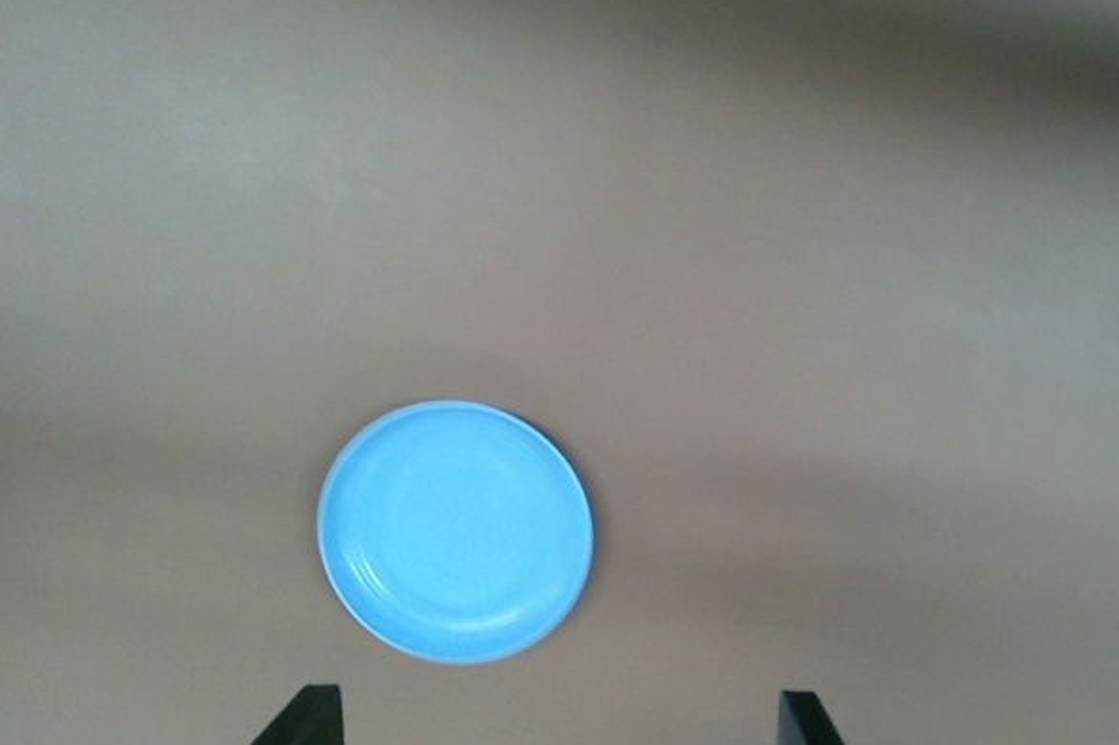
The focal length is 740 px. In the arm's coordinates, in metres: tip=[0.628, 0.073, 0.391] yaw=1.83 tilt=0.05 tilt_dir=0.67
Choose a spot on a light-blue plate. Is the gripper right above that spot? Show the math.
Light-blue plate: pixel (455, 526)
Going straight down, the gripper lands at: (584, 429)
Offset right in the image ≈ -0.099 m
Offset up in the image ≈ -0.071 m
Image right, in the arm's axes = (cos(yaw), sin(yaw)) = (cos(1.83), sin(1.83)) = (-0.256, 0.967)
Image up, in the arm's axes = (-sin(yaw), cos(yaw)) = (-0.967, -0.256)
Move = offset right × image right + offset up × image up = -0.099 × (-0.256, 0.967) + (-0.071) × (-0.967, -0.256) = (0.094, -0.078) m
Goal = tip + move = (0.628, 0.073) + (0.094, -0.078) = (0.722, -0.005) m
Length of the move = √(0.094² + (-0.078)²) = 0.122 m
Lined up (within 0.02 m)? 0.122 ≥ 0.02, so no
